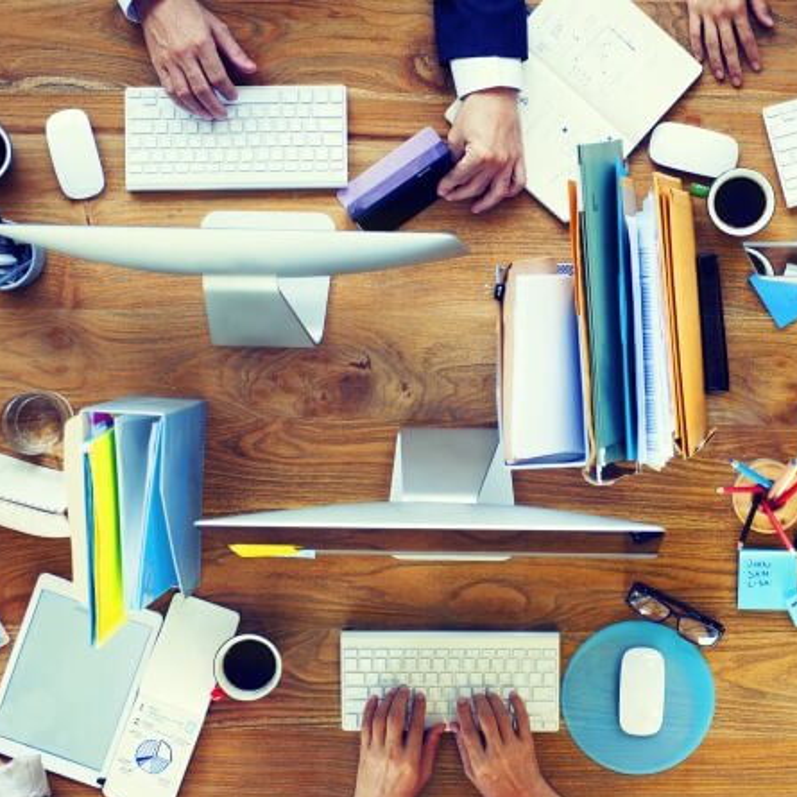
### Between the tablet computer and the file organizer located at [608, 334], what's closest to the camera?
The file organizer

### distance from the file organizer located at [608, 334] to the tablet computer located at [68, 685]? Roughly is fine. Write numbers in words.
Eighty-five centimetres

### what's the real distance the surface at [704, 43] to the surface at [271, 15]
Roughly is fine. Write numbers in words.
Fifty-four centimetres

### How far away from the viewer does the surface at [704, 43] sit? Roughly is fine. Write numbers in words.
One hundred eighty-one centimetres

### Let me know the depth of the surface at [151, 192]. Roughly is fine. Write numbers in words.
One hundred eighty-one centimetres

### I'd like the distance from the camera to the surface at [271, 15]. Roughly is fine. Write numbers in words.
One hundred eighty-three centimetres

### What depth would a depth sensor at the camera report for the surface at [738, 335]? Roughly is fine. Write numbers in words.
One hundred eighty-one centimetres

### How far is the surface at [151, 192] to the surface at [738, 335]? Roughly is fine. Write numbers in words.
Seventy-five centimetres

